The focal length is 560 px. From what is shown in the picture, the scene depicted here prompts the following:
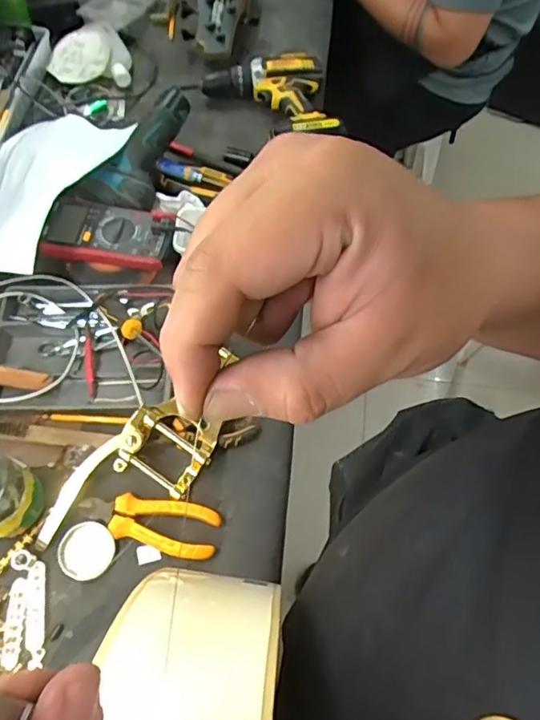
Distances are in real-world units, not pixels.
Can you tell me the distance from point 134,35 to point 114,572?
0.924 meters

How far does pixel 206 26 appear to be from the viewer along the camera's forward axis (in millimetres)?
970

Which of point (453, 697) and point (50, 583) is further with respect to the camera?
point (50, 583)

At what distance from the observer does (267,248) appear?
0.499ft

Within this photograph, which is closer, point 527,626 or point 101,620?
point 527,626

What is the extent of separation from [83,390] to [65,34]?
69.5cm

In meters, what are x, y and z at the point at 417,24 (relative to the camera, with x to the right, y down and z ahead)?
(0.304, -0.690, 1.152)

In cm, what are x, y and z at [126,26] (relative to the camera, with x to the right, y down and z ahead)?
(-26.4, -61.2, 102.7)

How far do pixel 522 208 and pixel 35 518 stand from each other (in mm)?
573

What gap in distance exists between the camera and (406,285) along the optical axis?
16.9 centimetres

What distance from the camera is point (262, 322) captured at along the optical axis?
184 millimetres

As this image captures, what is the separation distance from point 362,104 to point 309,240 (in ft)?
4.016

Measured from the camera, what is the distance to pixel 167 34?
1019 millimetres

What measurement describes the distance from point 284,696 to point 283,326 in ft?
0.825

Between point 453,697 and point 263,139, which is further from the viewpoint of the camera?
point 263,139

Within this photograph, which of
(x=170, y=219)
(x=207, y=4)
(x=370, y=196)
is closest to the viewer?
(x=370, y=196)

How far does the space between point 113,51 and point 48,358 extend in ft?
1.881

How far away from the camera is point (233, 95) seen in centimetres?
91.8

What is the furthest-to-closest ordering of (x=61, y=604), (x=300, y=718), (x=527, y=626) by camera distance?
(x=61, y=604) → (x=300, y=718) → (x=527, y=626)

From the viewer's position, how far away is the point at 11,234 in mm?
745

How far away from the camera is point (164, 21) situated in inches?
40.92

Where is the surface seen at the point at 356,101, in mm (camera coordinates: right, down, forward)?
(190, -569, 1233)

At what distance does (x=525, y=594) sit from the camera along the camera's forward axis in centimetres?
21.7
